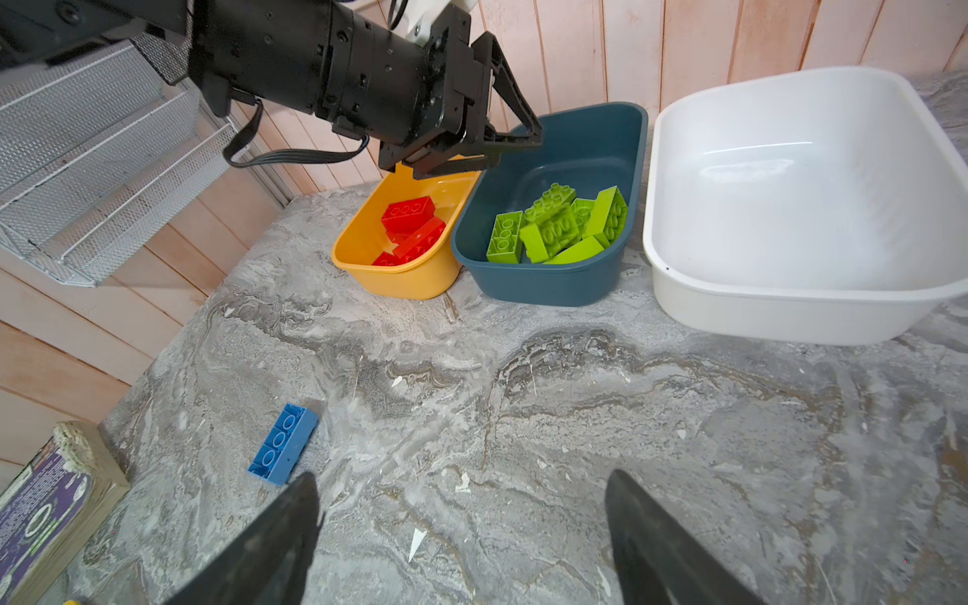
Determine whether the white tub at [804, 236] must move left or right to become horizontally centred in the image. Left.
Quick one: is the dark teal container at [590, 156] closer to the lens than the white tub at [804, 236], or farther? Farther.
Would the blue lego at [277, 457] be close enough for the gripper if its fingertips can move just 20 inches? Yes or no? Yes.
Which way across the photo must the blue lego at [277, 457] be dragged so that it reaches the dark teal container at [590, 156]? Answer right or left. Right.
With this view, which vertical direction should the gripper go to line up with the dark teal container at [590, 156]? Up.
Answer down or up: on screen, which way is the white tub at [804, 236] from the blue lego at [277, 457]? Up.
